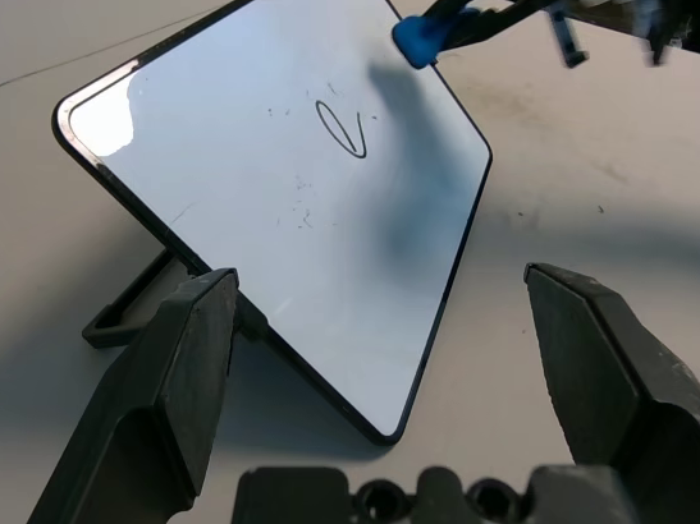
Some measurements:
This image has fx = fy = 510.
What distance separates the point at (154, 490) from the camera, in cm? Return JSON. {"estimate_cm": 7}
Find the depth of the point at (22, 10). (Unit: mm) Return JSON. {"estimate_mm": 339}
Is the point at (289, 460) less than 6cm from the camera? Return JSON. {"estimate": false}
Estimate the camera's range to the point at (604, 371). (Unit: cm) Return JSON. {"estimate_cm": 8}
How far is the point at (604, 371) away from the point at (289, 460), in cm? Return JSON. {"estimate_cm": 9}
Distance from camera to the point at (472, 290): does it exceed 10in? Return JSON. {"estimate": false}
